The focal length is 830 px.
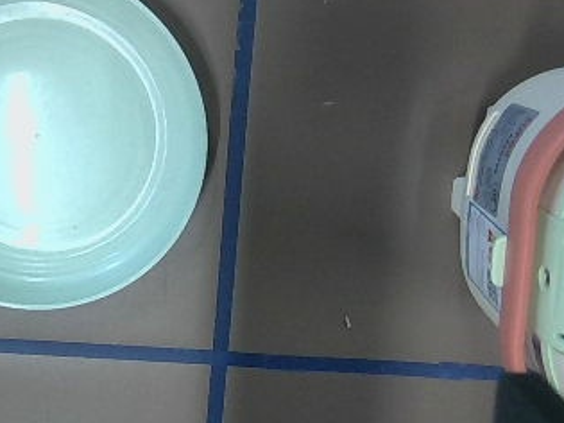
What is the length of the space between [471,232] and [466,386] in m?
0.12

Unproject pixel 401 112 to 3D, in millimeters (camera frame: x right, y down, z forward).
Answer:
(69, -58, 497)

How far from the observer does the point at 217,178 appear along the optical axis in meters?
0.49

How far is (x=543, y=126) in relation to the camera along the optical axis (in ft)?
1.31

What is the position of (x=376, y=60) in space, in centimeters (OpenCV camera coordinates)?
(5.4, -8.8, 49.0)

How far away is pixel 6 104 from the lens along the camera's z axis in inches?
18.45

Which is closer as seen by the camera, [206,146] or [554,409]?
[554,409]

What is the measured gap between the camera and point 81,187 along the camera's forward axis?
483 millimetres

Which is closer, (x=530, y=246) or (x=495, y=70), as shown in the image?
(x=530, y=246)

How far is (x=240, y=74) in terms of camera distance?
1.584 feet

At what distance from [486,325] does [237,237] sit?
0.16 meters

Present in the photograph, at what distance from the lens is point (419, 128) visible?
1.640ft

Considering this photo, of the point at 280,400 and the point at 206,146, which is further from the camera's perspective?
the point at 280,400

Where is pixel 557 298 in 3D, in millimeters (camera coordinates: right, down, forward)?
(110, 35, 352)

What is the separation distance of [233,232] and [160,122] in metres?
0.08

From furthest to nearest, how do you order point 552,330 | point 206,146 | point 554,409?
point 206,146, point 552,330, point 554,409

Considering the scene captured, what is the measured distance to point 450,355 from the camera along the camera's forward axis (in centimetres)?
52.9

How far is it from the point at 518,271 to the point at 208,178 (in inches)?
7.79

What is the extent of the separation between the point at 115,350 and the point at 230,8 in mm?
219

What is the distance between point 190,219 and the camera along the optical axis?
1.630ft

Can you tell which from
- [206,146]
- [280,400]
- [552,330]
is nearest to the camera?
[552,330]

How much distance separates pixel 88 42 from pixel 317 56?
13.3 centimetres

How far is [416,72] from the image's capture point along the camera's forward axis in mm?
493
